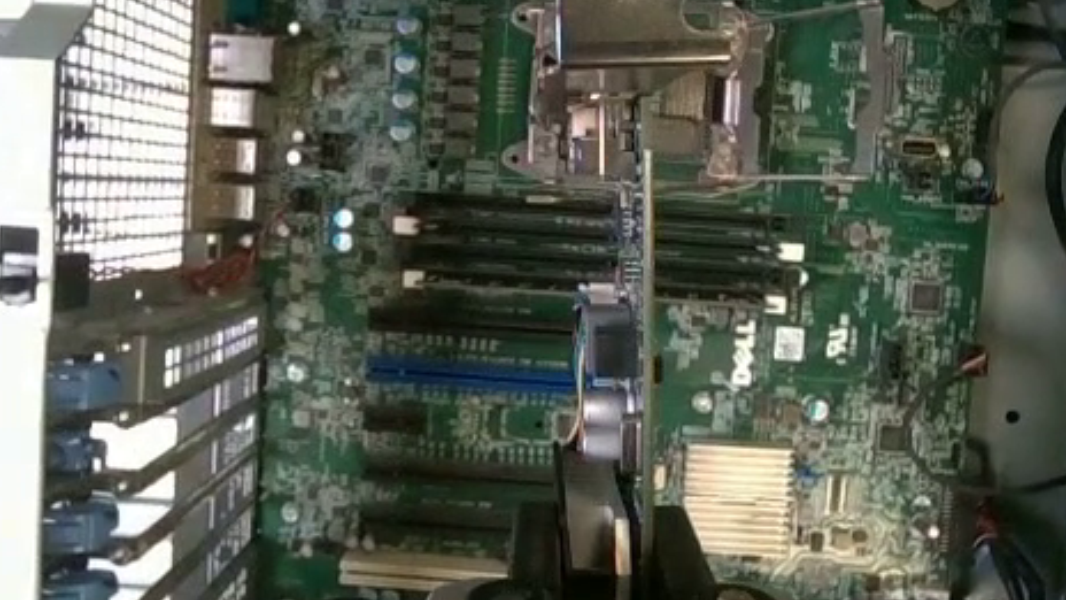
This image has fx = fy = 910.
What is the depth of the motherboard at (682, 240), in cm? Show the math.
Physical span ≈ 28.6 cm
Edge pixels: (263, 232), (985, 246)
Span in the image = √((985 - 263)² + (246 - 232)²) = 722 px
Distance from the camera = focal length · physical span / span in the image = 910 · 28.6 / 722 = 36.0 cm
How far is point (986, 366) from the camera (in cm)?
33.9
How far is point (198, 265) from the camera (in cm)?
33.3
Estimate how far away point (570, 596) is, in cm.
12.9
